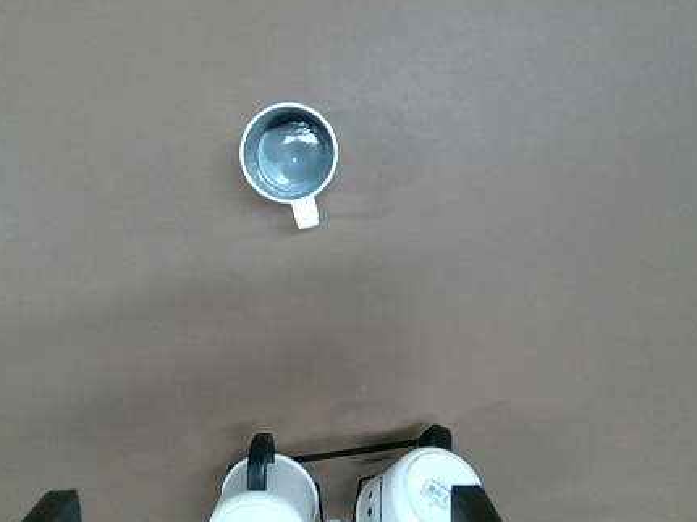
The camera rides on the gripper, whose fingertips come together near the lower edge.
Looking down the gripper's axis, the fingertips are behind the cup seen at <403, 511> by 329 millimetres.
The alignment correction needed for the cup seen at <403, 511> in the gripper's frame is 92 millimetres right and 177 millimetres down.
